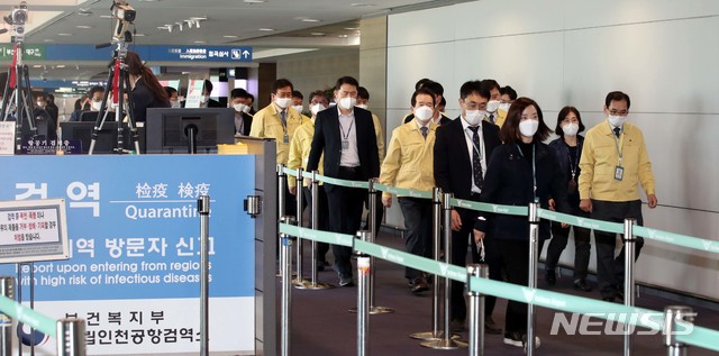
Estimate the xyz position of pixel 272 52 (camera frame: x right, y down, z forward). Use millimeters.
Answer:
(-2240, -3237, 31125)

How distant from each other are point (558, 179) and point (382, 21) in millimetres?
8241

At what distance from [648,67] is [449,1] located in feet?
13.2

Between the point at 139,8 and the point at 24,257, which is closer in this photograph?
the point at 24,257

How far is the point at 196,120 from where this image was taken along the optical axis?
7082mm

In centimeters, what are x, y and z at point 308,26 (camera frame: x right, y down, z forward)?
(-82, -243, 1941)

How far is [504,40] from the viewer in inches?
498

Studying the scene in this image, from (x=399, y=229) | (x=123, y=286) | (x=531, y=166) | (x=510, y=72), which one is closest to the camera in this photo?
(x=123, y=286)

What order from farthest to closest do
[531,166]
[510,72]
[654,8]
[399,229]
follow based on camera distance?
[399,229] → [510,72] → [654,8] → [531,166]

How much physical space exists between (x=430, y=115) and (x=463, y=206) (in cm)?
189

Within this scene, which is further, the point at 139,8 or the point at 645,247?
the point at 139,8

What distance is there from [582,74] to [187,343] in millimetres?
5876

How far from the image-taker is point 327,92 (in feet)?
68.1

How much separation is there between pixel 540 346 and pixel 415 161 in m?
2.54

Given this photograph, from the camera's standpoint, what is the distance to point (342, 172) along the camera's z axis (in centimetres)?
1047

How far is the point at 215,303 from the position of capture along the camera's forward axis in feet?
21.6

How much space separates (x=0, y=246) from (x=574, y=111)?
6.32 m

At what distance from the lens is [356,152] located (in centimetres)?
1050

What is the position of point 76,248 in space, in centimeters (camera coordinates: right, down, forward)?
(-149, 37, 637)

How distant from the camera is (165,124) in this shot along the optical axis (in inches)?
278

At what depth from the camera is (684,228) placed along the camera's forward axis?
32.6ft

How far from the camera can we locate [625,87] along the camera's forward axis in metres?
10.6

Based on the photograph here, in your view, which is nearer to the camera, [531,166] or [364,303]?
[364,303]
